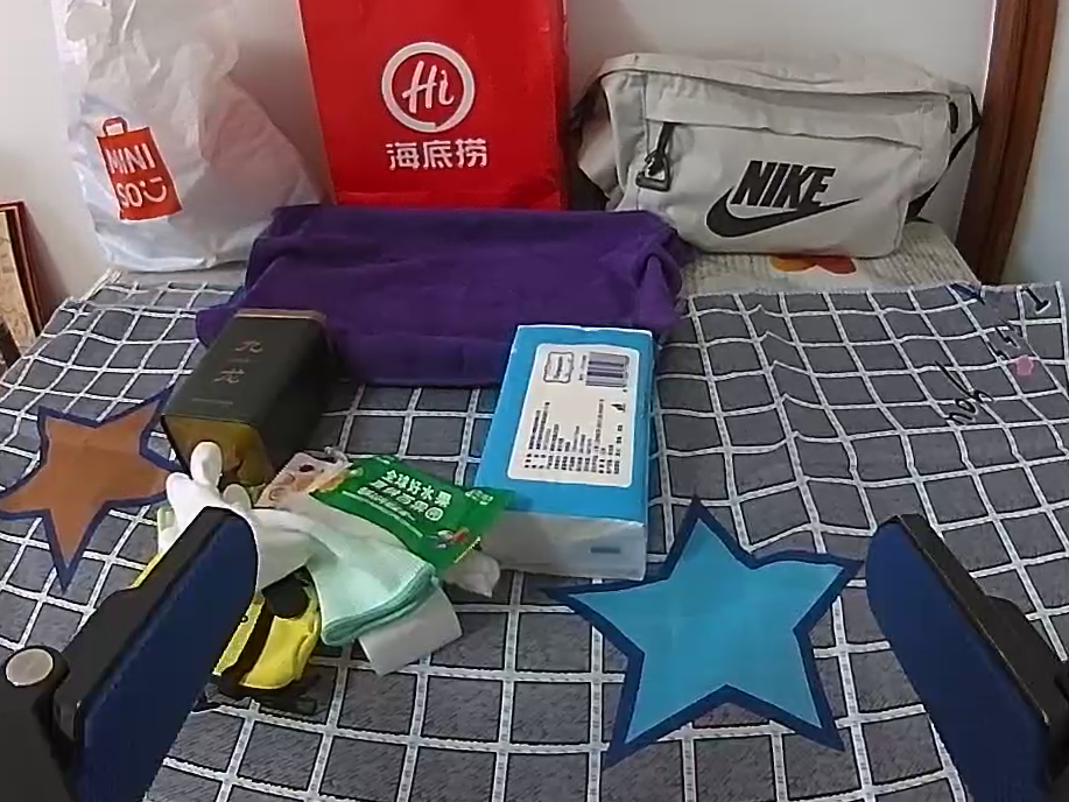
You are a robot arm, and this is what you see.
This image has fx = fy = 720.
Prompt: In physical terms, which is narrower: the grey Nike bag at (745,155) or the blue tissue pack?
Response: The blue tissue pack

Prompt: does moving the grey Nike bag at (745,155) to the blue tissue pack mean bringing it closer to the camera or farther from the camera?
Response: Closer

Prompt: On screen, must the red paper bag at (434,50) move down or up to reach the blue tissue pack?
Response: Down

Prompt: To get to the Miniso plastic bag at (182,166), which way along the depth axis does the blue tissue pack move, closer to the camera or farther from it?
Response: Farther

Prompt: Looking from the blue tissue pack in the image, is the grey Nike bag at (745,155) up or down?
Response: Up

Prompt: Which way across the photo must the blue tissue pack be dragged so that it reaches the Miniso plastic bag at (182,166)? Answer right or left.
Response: Left

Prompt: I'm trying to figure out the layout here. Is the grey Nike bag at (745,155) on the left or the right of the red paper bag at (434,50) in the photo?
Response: Right

